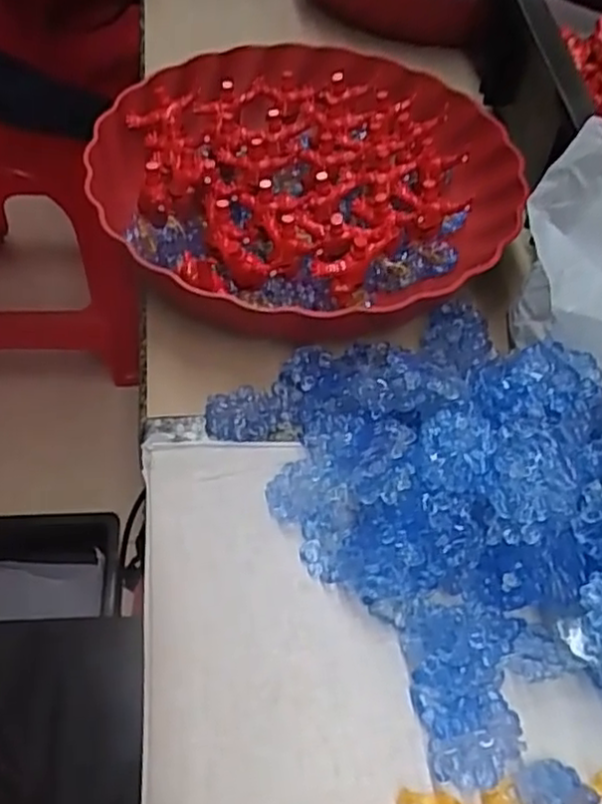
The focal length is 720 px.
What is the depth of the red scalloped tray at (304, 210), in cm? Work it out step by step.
Endpoints: (86, 190), (528, 190)
Physical size ≈ 26.3 cm
Size in the image = 528 - 86 = 442 px
Distance from the camera = focal length × physical size / size in the image = 720 × 26.3 / 442 = 42.8 cm
